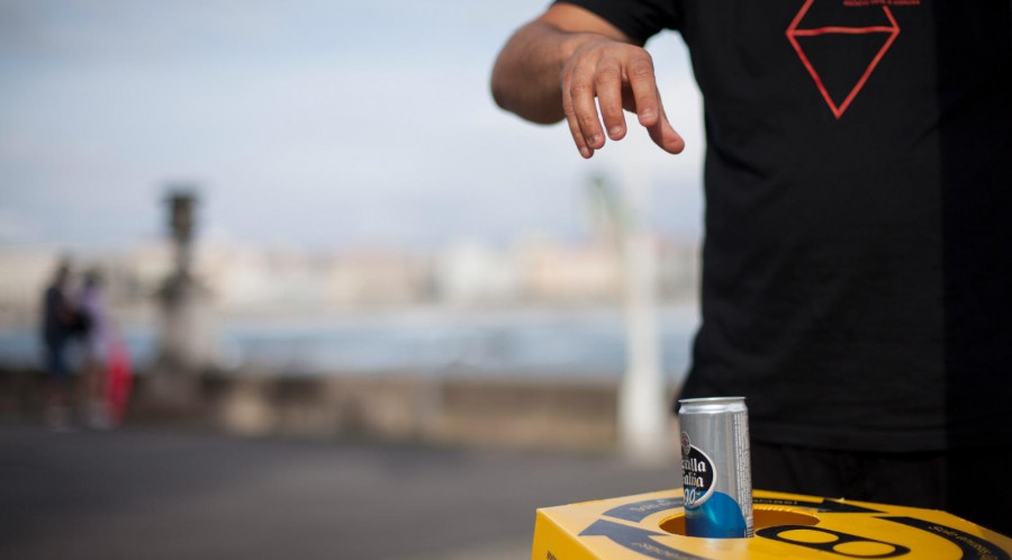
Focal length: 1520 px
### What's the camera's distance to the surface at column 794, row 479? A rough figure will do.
4 ft

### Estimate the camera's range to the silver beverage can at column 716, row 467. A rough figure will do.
4 ft

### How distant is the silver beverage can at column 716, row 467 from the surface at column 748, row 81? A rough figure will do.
1 ft

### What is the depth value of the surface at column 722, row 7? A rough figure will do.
5 ft

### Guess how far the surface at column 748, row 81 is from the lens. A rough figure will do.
5 ft

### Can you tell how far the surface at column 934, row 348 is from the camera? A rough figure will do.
4 ft

